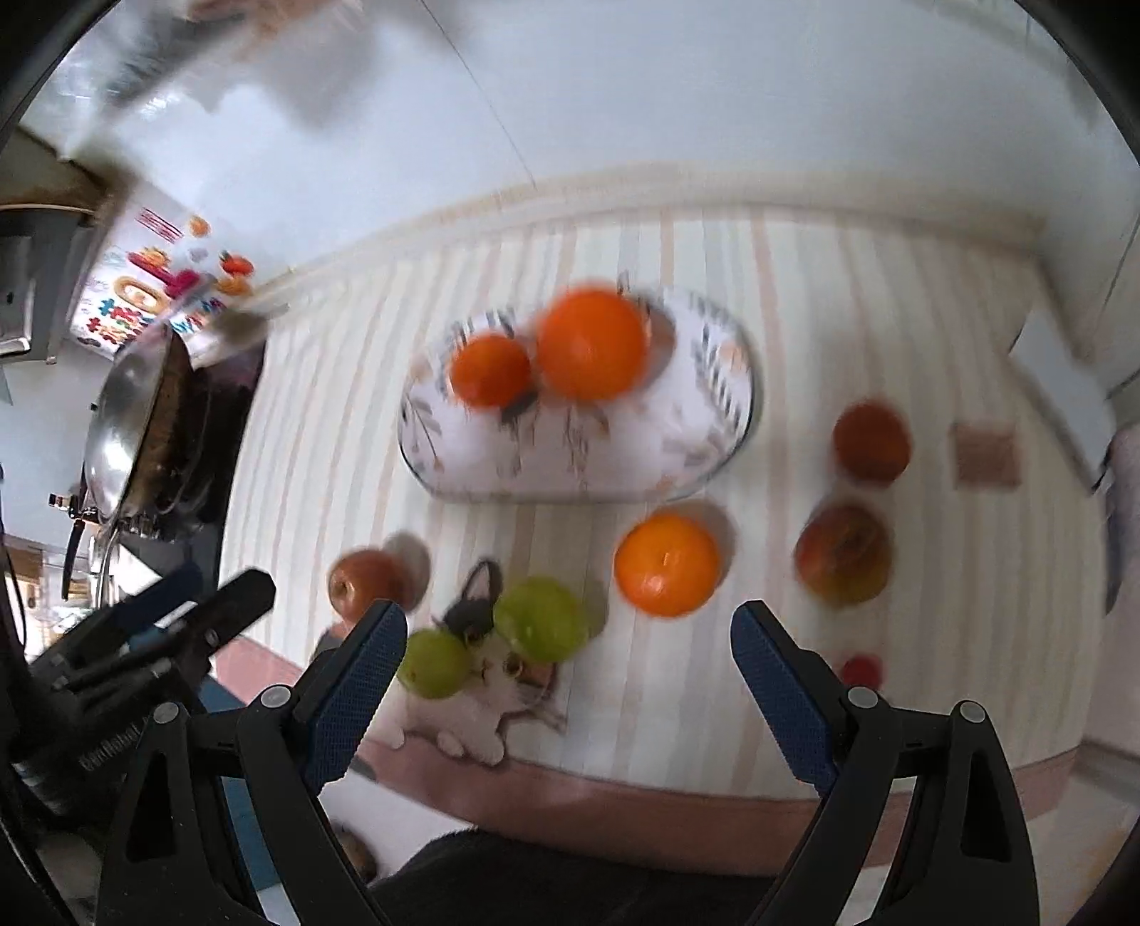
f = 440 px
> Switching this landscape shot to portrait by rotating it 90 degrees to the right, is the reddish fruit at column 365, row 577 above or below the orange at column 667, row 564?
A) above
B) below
A
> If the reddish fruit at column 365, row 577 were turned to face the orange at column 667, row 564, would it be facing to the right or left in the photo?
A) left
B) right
B
